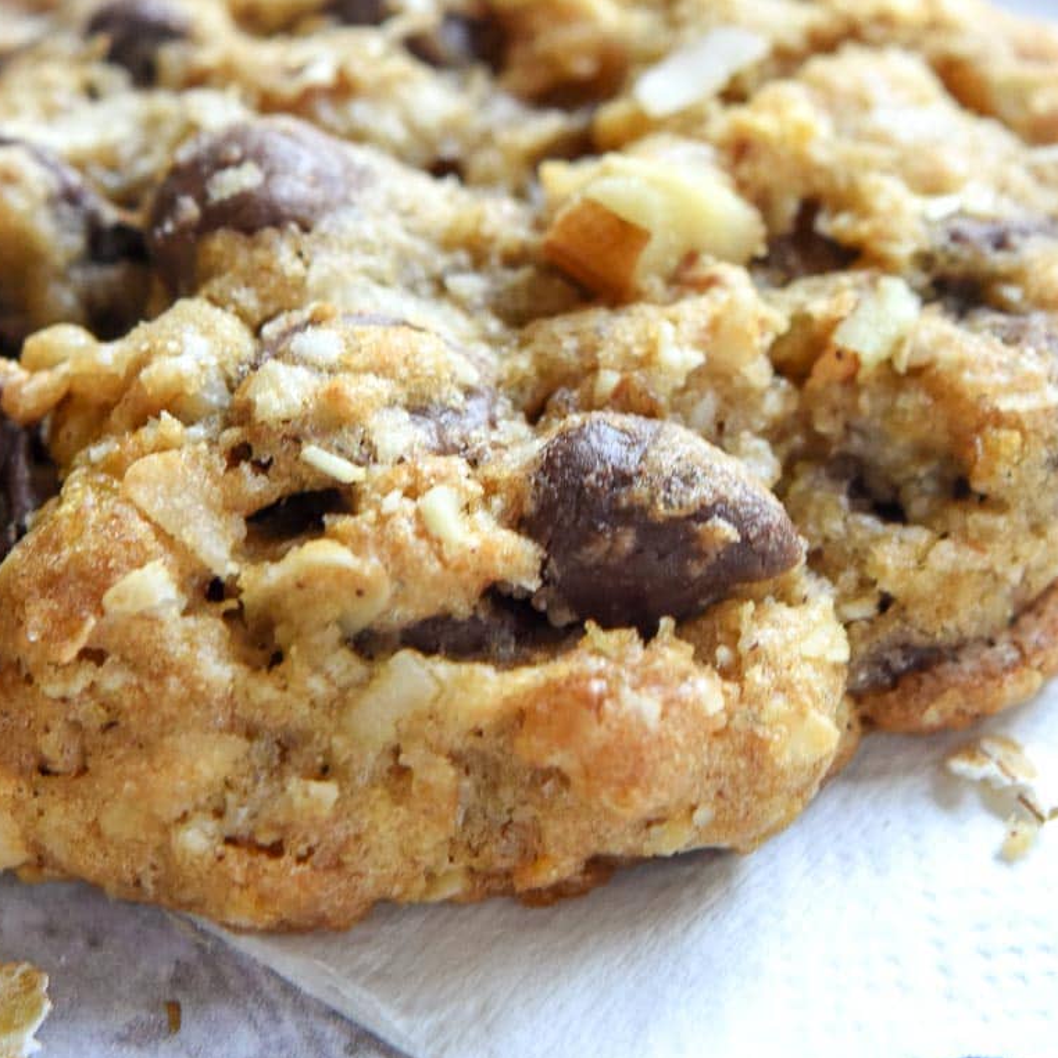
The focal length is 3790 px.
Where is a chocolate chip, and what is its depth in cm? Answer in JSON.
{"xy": [649, 524], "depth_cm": 15.7}
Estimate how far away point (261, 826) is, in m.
0.16
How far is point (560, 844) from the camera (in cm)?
15.8
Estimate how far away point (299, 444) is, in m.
0.16
